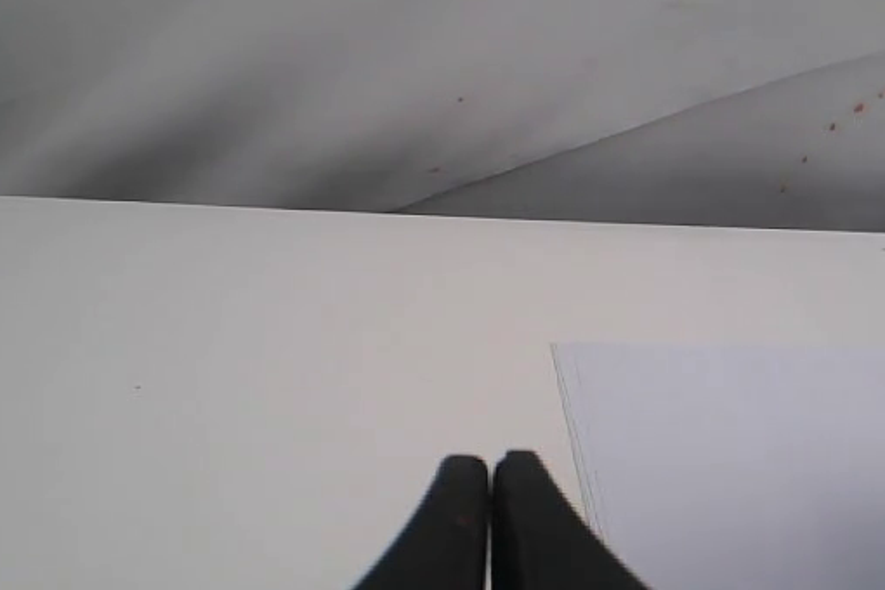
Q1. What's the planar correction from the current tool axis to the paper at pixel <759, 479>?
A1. 0.139m right; 0.159m down

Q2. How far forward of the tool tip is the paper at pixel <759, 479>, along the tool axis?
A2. Around 0.284m

